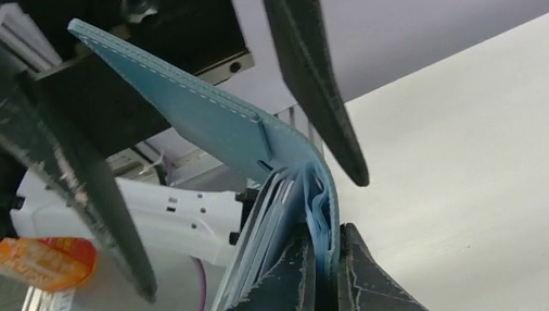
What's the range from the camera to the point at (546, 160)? Its depth is about 48.7 centimeters.
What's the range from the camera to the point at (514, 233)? Its depth is about 46.1 centimeters.
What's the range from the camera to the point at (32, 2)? Its depth is about 18.1 centimeters.
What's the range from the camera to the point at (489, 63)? Its depth is about 61.0 centimeters.
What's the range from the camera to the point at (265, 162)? Its depth is about 13.1 centimeters.
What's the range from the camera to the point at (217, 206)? Its depth is about 46.7 centimeters.
